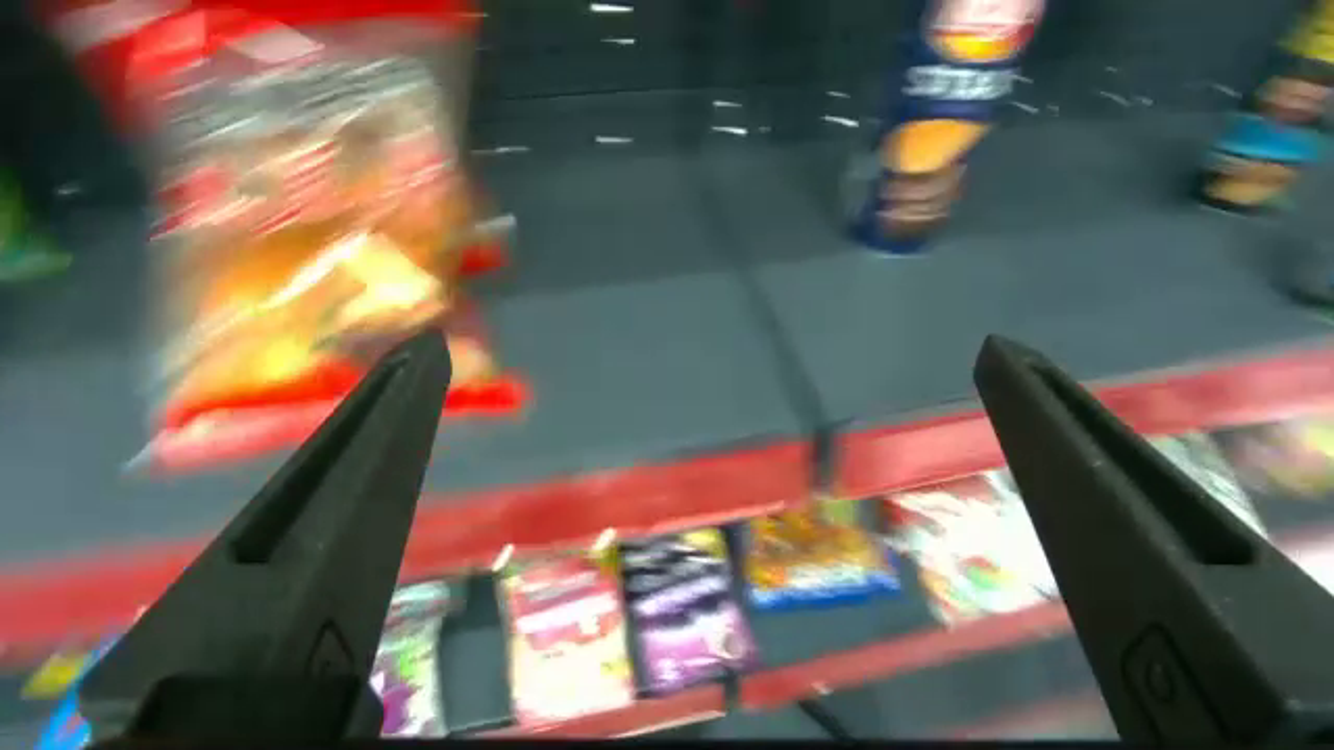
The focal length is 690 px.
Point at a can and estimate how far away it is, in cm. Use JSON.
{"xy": [951, 80], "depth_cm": 37.9}
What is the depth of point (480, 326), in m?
0.411
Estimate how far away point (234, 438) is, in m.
0.343
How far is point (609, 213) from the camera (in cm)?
48.7
